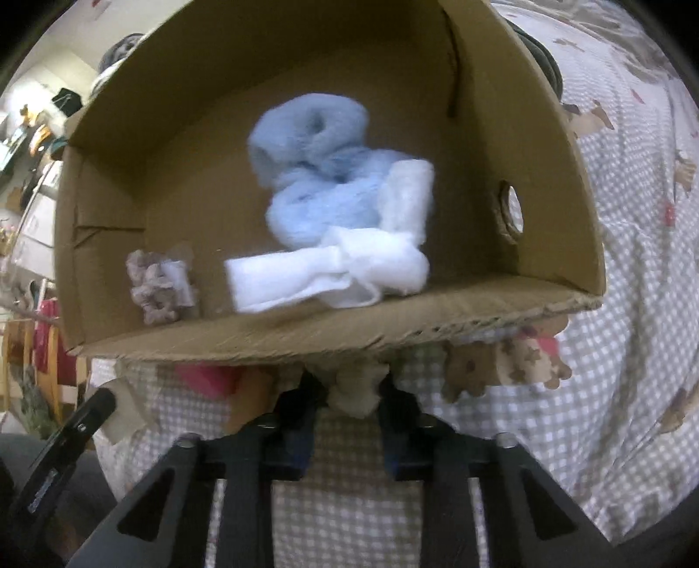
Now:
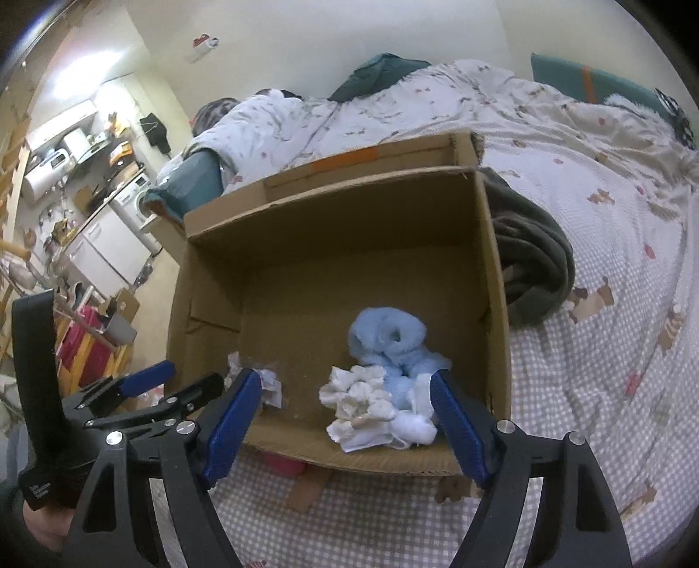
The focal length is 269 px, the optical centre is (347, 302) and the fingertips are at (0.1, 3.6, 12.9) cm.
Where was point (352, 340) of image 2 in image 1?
[256, 156]
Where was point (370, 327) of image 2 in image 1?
[278, 127]
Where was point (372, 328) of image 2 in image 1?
[282, 127]
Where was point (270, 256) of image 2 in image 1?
[162, 121]
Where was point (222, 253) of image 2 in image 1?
[108, 144]
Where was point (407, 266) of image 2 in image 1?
[333, 73]
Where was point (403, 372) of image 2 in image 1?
[343, 181]
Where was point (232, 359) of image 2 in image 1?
[131, 259]
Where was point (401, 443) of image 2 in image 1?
[366, 290]
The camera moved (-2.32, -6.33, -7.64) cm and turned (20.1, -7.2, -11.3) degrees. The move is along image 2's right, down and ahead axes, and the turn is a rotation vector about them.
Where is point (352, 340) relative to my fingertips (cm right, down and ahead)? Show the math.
Match in image 1: (256, 156)
Lens distortion: too large to triangulate
Estimated depth: about 21.7 cm
Right of the camera = (x - centre x) * depth / focal length = (352 - 347) * 21.7 / 269 = 0.4 cm
Down from the camera = (y - centre y) * depth / focal length = (340 - 302) * 21.7 / 269 = 3.1 cm
Offset = (right, down, depth) - fingertips = (0.4, 3.1, 21.7) - (0.1, 3.6, 12.9) = (0.3, -0.5, 8.8) cm
Is that point where the fingertips would close? no
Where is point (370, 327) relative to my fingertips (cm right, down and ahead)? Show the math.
Match in image 1: (278, 127)
Lens distortion: too large to triangulate
Estimated depth: about 20.5 cm
Right of the camera = (x - centre x) * depth / focal length = (370 - 347) * 20.5 / 269 = 1.8 cm
Down from the camera = (y - centre y) * depth / focal length = (327 - 302) * 20.5 / 269 = 1.9 cm
Offset = (right, down, depth) - fingertips = (1.8, 1.9, 20.5) - (0.1, 3.6, 12.9) = (1.7, -1.7, 7.6) cm
Is that point where the fingertips would close? no
